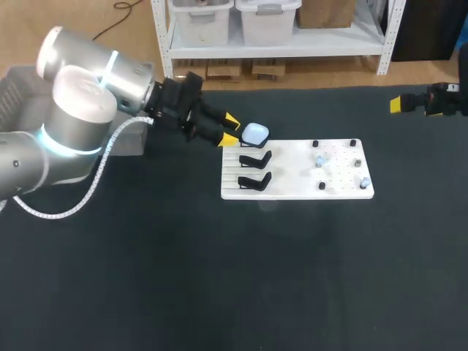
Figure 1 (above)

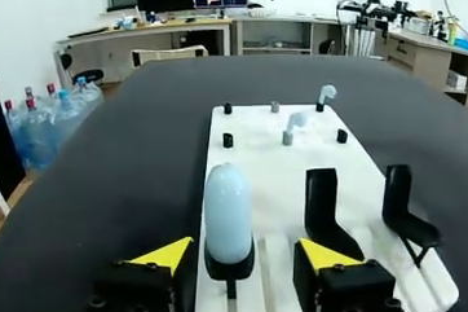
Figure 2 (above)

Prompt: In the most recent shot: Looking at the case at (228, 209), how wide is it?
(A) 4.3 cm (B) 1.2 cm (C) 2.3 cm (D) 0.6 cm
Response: (C) 2.3 cm

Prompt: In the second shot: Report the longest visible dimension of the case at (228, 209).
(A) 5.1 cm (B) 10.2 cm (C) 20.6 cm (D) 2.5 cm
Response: (A) 5.1 cm

